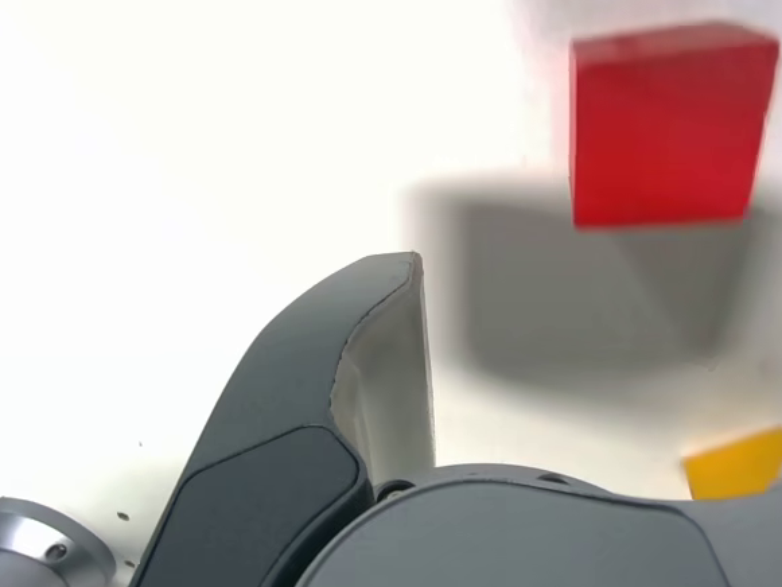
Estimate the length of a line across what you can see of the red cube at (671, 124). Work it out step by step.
Real size: about 4.0 cm
Edge pixels: (571, 127), (765, 122)
Size in pixels = sqrt((765 - 571)^2 + (127 - 122)^2) = 194 px
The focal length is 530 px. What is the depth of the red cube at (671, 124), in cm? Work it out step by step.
Distance = focal length * real size / size in pixels = 530 * 4.0 / 194 = 10.9 cm
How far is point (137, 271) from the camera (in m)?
0.225
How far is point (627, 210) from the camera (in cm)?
12.8
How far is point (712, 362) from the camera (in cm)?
19.4
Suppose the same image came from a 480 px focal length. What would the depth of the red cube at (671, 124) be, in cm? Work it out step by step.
Distance = focal length * real size / size in pixels = 480 * 4.0 / 194 = 9.9 cm
